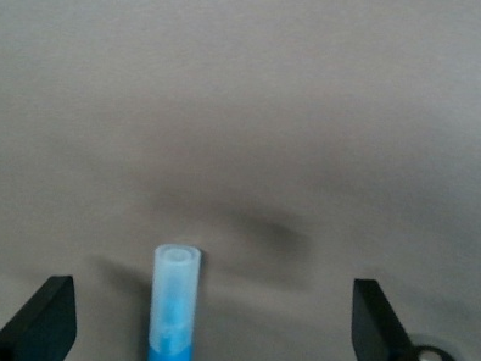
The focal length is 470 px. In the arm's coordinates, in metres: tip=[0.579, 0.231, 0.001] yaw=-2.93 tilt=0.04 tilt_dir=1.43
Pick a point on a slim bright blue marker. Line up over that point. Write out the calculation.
Slim bright blue marker: at (172, 325)
Going straight down, the gripper lands at: (220, 280)
Offset right in the image ≈ -0.017 m
Offset up in the image ≈ -0.014 m
Image right, in the arm's axes = (cos(yaw), sin(yaw)) = (cos(-2.93), sin(-2.93)) = (-0.978, -0.210)
Image up, in the arm's axes = (-sin(yaw), cos(yaw)) = (0.210, -0.978)
Move = offset right × image right + offset up × image up = -0.017 × (-0.978, -0.210) + (-0.014) × (0.210, -0.978) = (0.014, 0.017) m
Goal = tip + move = (0.579, 0.231) + (0.014, 0.017) = (0.593, 0.248) m
Length of the move = √(0.014² + 0.017²) = 0.022 m
Lined up before the move (within 0.02 m)? 0.022 ≥ 0.02, so no
